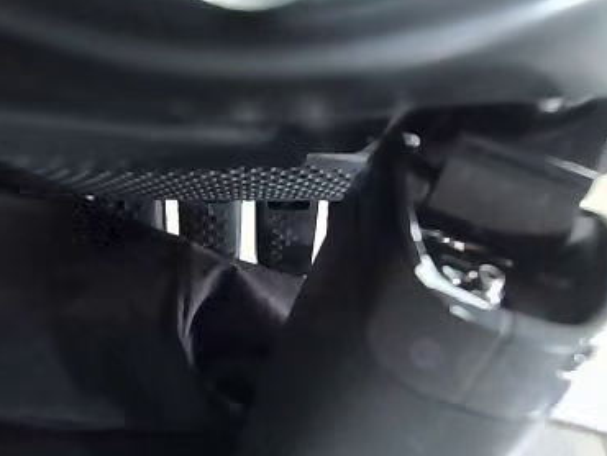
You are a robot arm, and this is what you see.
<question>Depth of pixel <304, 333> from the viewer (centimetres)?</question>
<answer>It's 6.4 centimetres away.</answer>
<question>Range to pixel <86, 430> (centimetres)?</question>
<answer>Maybe 7.9 centimetres.</answer>
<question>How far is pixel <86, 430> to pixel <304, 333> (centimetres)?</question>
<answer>Approximately 4.5 centimetres.</answer>
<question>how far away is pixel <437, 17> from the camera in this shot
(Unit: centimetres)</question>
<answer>That's 4.8 centimetres.</answer>
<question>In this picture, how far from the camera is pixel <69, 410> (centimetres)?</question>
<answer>Estimated at 7.8 centimetres.</answer>
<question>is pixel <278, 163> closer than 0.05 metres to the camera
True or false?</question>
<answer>False.</answer>
